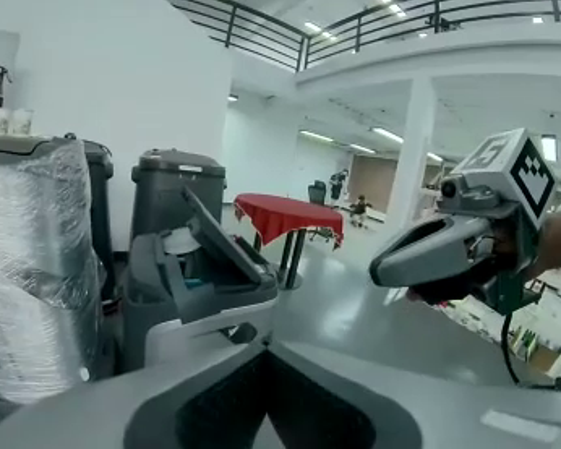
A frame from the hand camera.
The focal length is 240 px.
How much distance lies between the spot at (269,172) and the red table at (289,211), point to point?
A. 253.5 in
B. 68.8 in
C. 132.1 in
C
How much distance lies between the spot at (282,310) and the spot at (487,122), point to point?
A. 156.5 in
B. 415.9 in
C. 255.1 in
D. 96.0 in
A
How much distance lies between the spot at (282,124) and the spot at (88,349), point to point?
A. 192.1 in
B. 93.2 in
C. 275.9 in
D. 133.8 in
A
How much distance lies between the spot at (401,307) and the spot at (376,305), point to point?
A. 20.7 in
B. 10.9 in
B
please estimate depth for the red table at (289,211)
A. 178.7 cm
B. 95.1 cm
A
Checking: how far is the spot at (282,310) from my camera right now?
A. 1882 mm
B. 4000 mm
A
